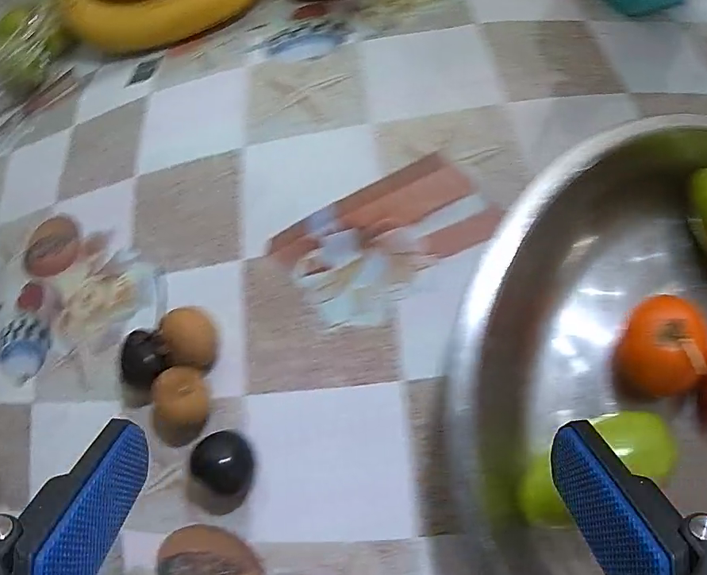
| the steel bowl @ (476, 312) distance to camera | 157 mm |
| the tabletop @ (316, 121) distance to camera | 234 mm |
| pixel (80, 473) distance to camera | 81 mm |
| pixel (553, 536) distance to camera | 150 mm |
